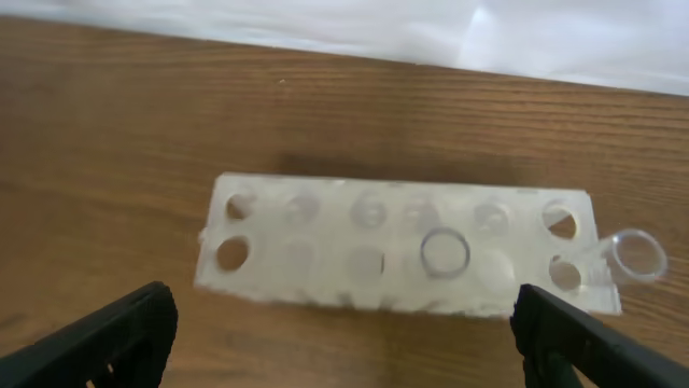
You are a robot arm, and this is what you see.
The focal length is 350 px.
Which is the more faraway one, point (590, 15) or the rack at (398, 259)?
Probably point (590, 15).
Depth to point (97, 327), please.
7.2 cm or so.
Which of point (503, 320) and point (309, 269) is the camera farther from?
Point (503, 320), it's more distant.
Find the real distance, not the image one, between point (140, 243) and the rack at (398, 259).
Roughly 20.9 cm.
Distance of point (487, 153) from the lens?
Point (487, 153) sits about 27.7 cm away.
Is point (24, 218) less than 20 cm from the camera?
No
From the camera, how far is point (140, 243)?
26.7 cm, roughly.
